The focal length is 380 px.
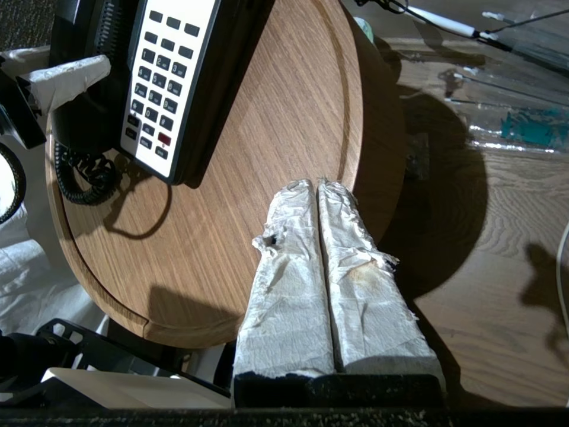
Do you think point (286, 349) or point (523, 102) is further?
point (523, 102)

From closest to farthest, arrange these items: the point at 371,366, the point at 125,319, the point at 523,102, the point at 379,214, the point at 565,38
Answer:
the point at 371,366 → the point at 379,214 → the point at 125,319 → the point at 565,38 → the point at 523,102

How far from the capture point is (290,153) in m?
0.309

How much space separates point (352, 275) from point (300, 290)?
0.044ft

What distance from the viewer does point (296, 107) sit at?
0.306 m

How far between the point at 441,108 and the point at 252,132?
64.1cm

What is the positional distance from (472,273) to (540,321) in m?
0.153

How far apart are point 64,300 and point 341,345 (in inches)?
32.77

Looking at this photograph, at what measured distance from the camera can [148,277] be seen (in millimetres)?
402

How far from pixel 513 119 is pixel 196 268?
24.93 inches

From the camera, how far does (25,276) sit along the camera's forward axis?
66.6 centimetres

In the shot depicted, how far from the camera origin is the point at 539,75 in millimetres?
611

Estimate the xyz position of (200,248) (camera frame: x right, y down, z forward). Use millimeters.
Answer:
(-80, 34, 362)

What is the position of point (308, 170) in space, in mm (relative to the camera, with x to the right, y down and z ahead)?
(19, -34, 300)

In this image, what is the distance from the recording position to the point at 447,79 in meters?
0.818

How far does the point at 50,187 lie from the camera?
0.480m

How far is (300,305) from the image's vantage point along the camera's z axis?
0.081m

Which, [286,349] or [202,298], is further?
[202,298]

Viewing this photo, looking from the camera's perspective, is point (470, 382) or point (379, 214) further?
point (470, 382)

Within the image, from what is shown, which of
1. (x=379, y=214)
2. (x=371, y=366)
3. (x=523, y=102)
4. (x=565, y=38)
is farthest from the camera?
(x=523, y=102)

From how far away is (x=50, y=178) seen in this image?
48.0cm

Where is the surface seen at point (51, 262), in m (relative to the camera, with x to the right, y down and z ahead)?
(-0.433, 0.091, 0.698)

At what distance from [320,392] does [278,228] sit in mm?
48
